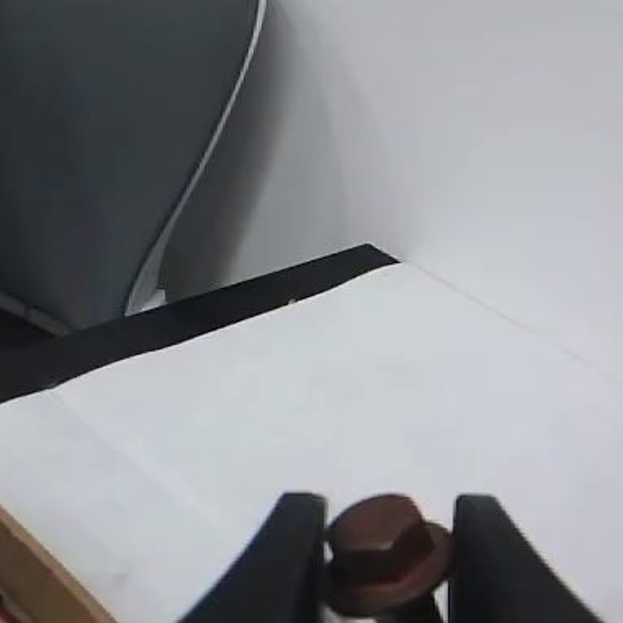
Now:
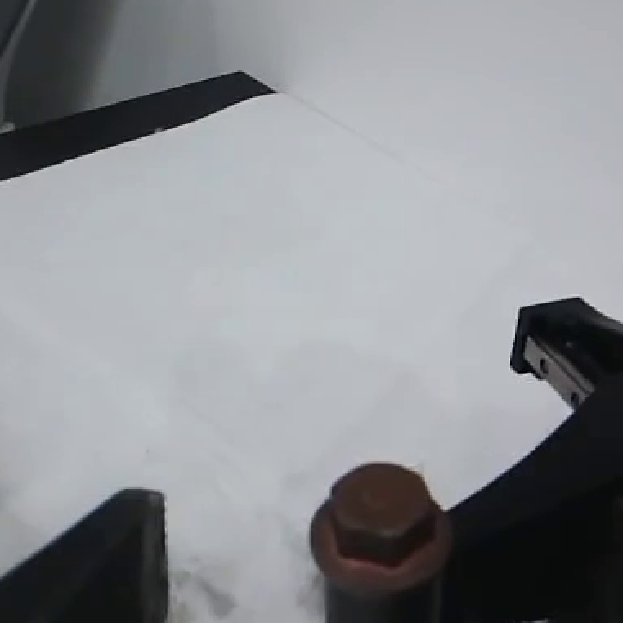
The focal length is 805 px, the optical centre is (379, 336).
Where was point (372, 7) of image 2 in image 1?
[489, 188]
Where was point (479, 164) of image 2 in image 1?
[595, 330]
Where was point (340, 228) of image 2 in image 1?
[458, 393]
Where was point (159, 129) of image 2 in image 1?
[291, 301]
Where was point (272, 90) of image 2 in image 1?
[396, 260]
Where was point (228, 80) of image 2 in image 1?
[355, 253]
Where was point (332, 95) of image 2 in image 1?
[451, 266]
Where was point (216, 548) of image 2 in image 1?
out of view
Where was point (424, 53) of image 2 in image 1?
[539, 228]
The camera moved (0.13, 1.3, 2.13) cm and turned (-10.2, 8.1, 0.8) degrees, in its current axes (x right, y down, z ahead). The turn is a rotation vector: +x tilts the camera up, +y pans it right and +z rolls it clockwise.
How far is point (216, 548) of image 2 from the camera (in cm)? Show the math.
In image 1: out of view, so can't triangulate
Depth by eye: about 37.3 cm
